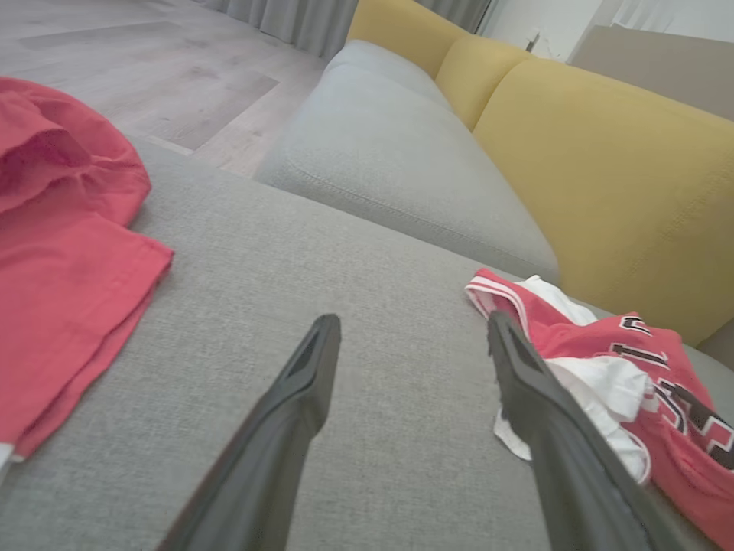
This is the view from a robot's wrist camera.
(1) Work out which of point (223, 41) and point (731, 461) is closer to the camera.
Solution: Point (731, 461)
(2) Give me the range from the camera to point (361, 79).
Solution: Roughly 116.9cm
(3) Next: point (378, 353) or point (294, 420), which is closer to the camera?
Solution: Point (294, 420)
(4) Camera-wise, point (382, 396) or point (153, 529), which is closer?
Solution: Point (153, 529)
(5) If you stretched a string from point (731, 461) straight to point (378, 353), how long would it be?
Solution: Roughly 25.3cm
(6) Point (361, 79) to point (153, 529), how far?
Solution: Roughly 124.1cm
